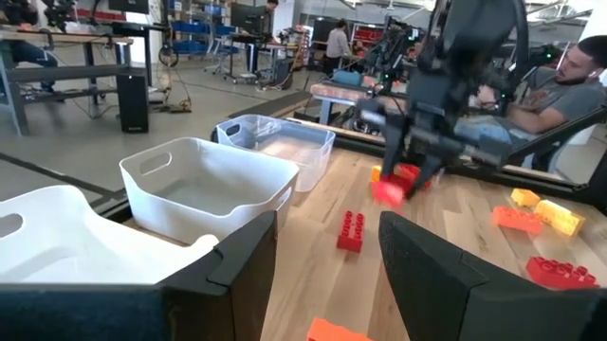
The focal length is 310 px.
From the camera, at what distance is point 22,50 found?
9.413ft

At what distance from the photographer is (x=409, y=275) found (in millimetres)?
85

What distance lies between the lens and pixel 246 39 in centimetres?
476.0

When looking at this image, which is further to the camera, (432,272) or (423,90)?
(423,90)

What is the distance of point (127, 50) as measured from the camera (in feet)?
11.40

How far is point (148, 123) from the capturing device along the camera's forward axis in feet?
10.77

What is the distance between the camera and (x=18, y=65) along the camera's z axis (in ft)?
9.54

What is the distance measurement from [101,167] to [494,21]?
2.73m

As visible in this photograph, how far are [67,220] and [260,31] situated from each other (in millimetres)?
4927

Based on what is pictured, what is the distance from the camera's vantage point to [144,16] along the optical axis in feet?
12.23

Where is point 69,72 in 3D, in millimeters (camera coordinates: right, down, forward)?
(-2290, -982, 2947)

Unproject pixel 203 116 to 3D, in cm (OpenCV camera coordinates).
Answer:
(-131.0, -73.8, 392.8)

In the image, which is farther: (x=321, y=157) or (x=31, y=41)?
(x=31, y=41)

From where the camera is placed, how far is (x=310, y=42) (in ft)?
14.60

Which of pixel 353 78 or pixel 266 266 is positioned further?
pixel 353 78

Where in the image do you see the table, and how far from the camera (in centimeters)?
(466, 207), 55.2 centimeters

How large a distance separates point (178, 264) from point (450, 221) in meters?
0.42

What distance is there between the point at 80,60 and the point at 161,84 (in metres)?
0.97
